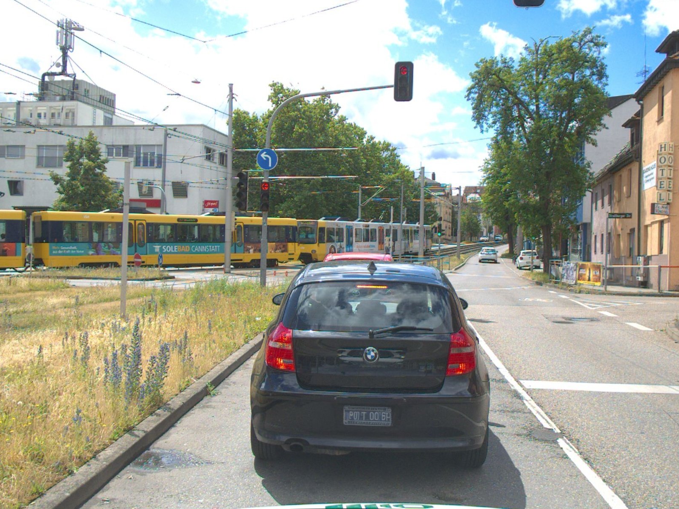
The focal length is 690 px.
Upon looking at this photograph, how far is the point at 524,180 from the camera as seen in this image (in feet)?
124

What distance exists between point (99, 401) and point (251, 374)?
2.88 m

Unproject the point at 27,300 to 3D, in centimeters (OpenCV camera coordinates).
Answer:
(-831, 118, 1831)

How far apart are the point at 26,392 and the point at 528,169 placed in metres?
35.8

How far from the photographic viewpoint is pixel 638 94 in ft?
103

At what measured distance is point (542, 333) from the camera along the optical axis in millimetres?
13178

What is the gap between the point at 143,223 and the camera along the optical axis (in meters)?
42.2

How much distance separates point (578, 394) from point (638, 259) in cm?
2531

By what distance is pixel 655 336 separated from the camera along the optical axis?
12.9 m

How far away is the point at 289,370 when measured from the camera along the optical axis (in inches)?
178

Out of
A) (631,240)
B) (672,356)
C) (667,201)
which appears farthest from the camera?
(631,240)

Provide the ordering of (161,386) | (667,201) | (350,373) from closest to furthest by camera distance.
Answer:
(350,373)
(161,386)
(667,201)

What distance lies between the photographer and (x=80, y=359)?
24.8 feet

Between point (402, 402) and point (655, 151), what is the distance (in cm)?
2871

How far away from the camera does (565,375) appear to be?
879 centimetres

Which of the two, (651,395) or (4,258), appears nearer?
(651,395)

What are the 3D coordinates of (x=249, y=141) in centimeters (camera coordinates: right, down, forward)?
(-1002, -1197, 7606)

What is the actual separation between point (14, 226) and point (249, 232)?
1526 cm

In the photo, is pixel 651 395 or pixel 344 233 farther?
pixel 344 233

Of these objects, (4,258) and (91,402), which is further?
(4,258)

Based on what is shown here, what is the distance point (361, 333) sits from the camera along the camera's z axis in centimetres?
451

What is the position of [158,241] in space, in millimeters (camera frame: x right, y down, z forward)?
(-11258, -739, 42732)

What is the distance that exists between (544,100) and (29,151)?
57.5m
